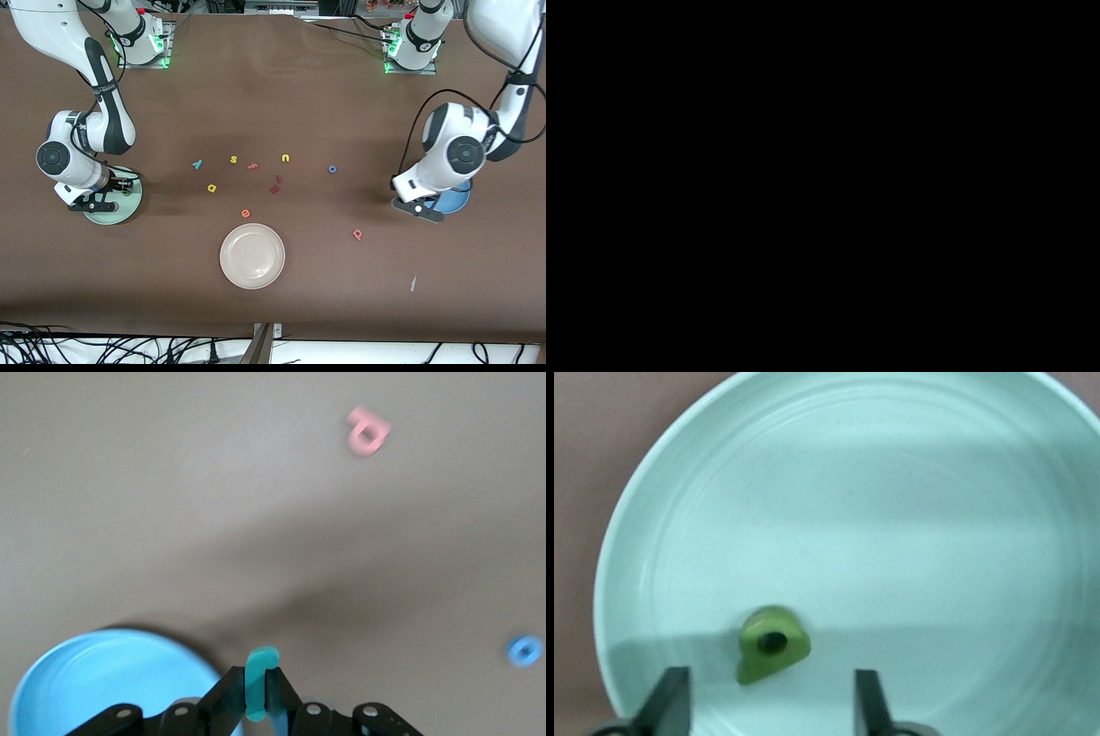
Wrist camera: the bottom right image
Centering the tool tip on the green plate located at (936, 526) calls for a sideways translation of 6.0 cm right.
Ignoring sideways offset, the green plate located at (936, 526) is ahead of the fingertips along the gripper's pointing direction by 3.5 cm.
